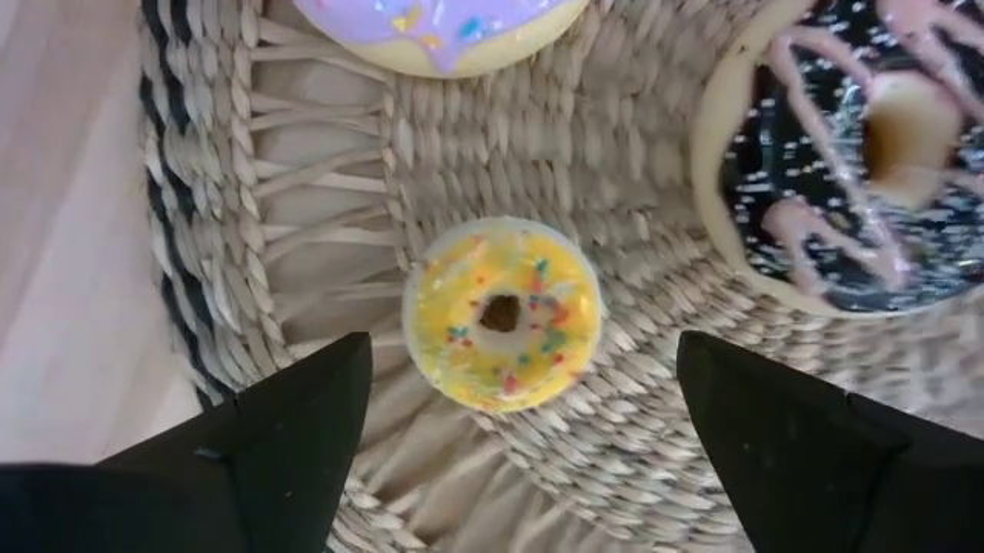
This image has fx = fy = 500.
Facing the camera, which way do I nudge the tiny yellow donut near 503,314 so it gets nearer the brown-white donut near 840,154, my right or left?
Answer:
left
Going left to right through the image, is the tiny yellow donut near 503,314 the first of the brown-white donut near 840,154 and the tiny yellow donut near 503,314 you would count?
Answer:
yes
